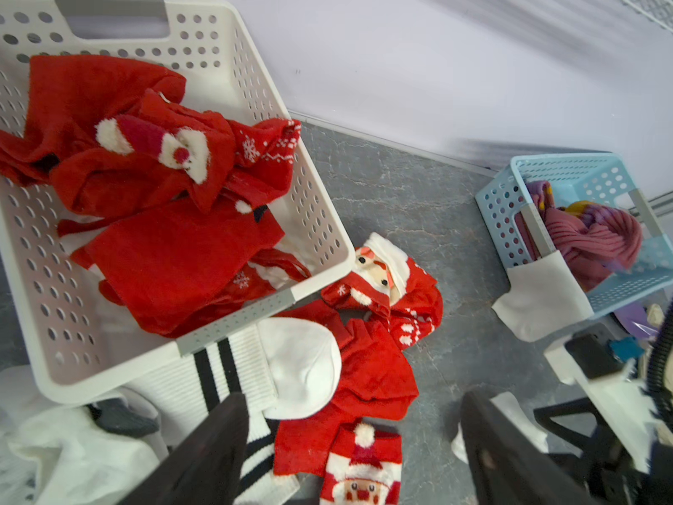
I need to know: is point <303, 195> nearer the camera than point <441, 118> is? yes
I need to know: is point <531, 202> nearer the camera than point <14, 184> is? no
I need to know: is point <64, 462> nearer the camera than point <270, 150> is? yes
Tell me the distance from the camera to the white basket at pixel <318, 219>. [inches] ~10.7 in
i need the depth for the red socks at pixel <374, 368>
[inches] ~10.7 in
Checking: how far is point <636, 358> from my camera right now (inches)? ~8.0 in
